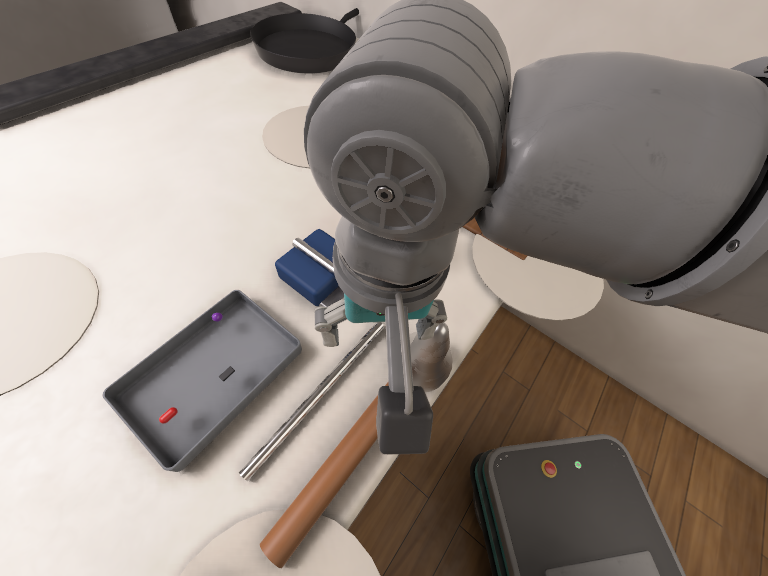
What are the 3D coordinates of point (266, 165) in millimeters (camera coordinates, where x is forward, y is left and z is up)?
(746, 266, 278)

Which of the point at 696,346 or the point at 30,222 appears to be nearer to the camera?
the point at 30,222

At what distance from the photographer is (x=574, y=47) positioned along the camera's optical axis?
83.4 centimetres

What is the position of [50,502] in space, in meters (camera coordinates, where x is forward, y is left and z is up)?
(0.391, 0.397, -0.255)

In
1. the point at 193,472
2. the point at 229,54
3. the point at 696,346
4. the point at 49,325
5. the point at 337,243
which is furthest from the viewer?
the point at 696,346

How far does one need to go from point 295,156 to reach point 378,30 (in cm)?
72.9

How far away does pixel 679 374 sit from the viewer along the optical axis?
4.130 ft

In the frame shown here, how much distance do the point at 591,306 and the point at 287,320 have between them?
1.780 ft

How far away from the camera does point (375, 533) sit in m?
1.111

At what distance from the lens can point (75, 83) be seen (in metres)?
0.795

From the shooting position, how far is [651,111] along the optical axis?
88 mm

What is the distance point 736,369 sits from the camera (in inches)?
43.63

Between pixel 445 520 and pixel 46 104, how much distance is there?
64.55 inches

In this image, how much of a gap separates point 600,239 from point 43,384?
668mm

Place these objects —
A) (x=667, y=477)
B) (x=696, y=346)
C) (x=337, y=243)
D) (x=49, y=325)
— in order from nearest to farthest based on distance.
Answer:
1. (x=337, y=243)
2. (x=49, y=325)
3. (x=696, y=346)
4. (x=667, y=477)

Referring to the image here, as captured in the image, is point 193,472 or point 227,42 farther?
point 227,42

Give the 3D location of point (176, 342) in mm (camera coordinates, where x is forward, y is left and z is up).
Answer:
(492, 310, -81)

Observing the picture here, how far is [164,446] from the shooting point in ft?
1.410

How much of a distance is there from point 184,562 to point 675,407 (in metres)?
1.765

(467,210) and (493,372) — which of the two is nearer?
(467,210)

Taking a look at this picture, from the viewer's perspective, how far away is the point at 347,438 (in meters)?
0.429

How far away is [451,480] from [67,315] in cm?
122.0

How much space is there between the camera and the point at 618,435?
1.354 meters
